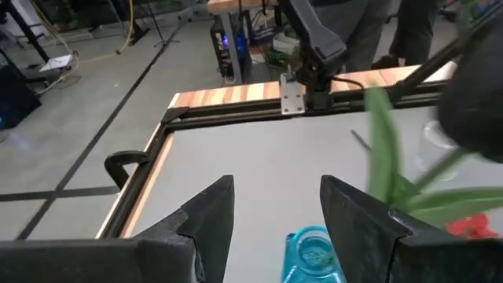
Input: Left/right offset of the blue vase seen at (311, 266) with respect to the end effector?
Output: About 39 millimetres to the right, I think.
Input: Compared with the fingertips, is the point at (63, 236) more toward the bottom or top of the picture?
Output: The point at (63, 236) is nearer the bottom of the picture than the fingertips.
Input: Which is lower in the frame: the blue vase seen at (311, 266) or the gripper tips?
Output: In the frame, the blue vase seen at (311, 266) appears lower than the gripper tips.
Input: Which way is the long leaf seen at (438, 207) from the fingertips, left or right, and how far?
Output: Best guess: 70 millimetres to the right.
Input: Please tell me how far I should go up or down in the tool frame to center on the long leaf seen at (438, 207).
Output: It's 8 millimetres down.
